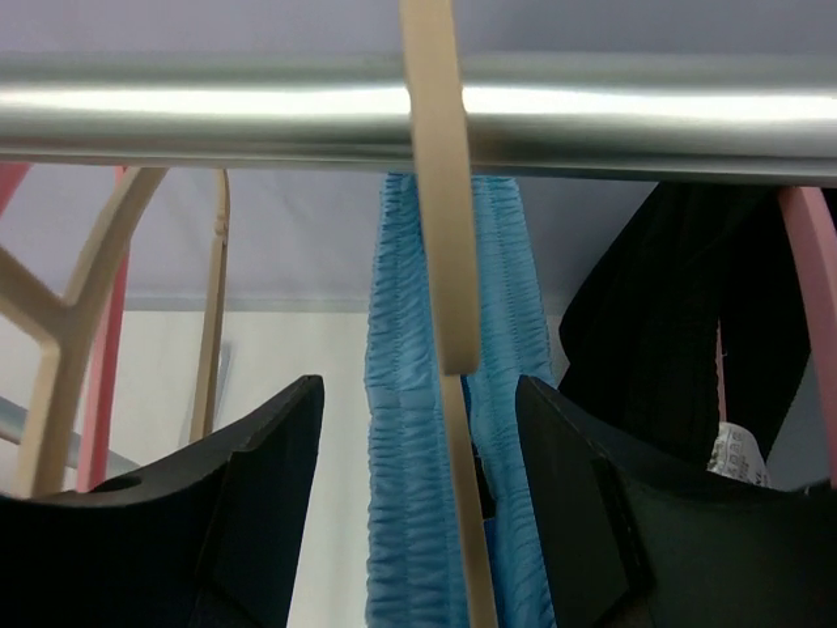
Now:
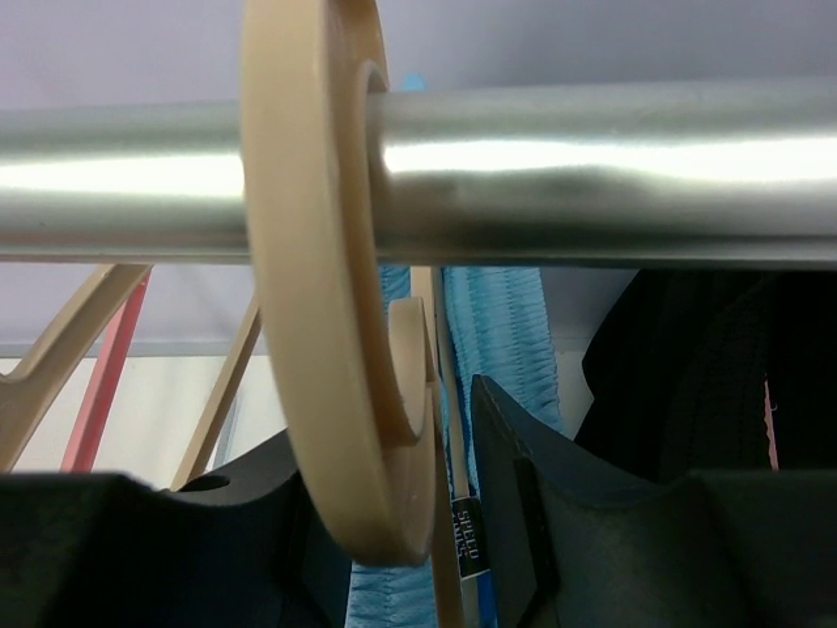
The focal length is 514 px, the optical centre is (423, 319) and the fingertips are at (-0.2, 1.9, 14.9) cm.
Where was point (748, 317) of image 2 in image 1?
[709, 269]
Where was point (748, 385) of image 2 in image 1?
[701, 341]
